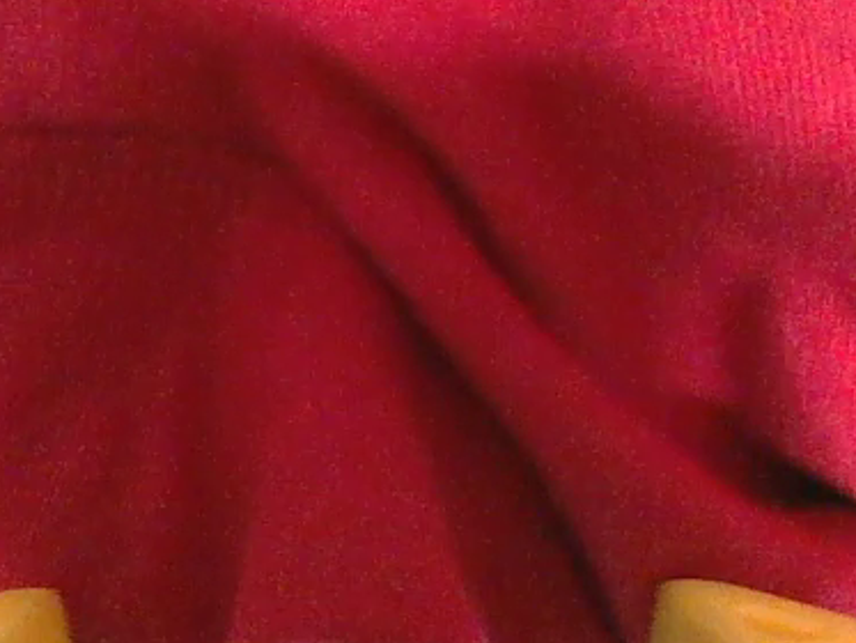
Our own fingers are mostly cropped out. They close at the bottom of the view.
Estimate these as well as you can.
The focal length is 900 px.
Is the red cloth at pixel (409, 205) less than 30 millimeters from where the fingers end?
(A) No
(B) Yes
A
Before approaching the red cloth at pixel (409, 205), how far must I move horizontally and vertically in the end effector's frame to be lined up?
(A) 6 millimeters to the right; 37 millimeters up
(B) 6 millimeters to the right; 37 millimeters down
A
